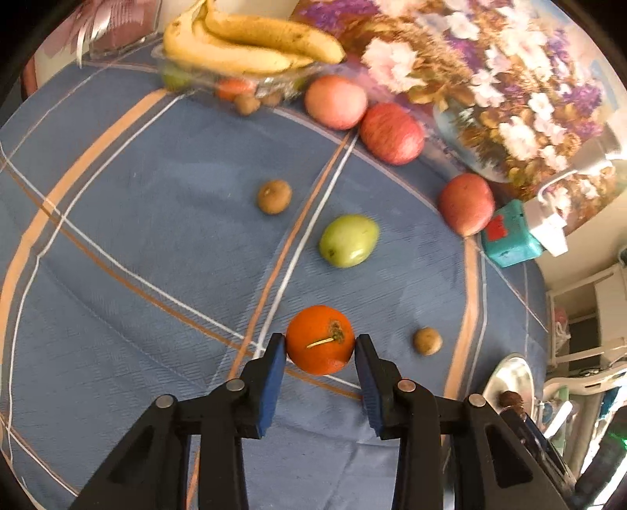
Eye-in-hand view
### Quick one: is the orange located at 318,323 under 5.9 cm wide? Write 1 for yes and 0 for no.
1

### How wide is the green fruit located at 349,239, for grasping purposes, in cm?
About 3.9 cm

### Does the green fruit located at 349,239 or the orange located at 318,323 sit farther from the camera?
The green fruit

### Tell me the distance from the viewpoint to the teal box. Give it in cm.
About 26.6 cm

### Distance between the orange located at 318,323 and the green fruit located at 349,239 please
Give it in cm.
About 7.6 cm

